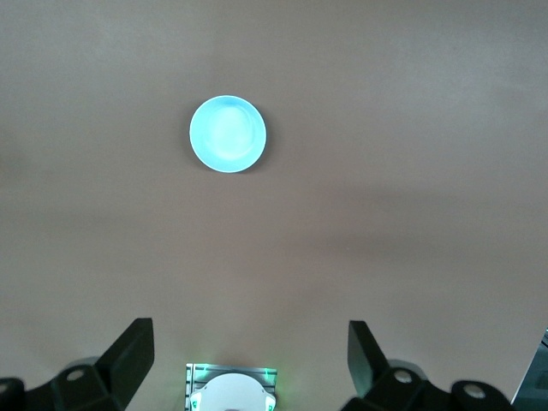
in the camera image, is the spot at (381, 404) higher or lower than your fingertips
In the camera image, the spot at (381, 404) appears lower than the fingertips.

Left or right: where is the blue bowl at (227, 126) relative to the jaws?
Left!

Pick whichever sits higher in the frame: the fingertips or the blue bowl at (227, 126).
In the frame, the blue bowl at (227, 126) appears higher than the fingertips.

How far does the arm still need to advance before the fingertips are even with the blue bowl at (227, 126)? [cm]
The blue bowl at (227, 126): 41.4 centimetres.

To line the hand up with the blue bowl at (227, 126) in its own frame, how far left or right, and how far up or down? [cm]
It's 6.7 centimetres to the left and 14.8 centimetres up in the gripper's frame.

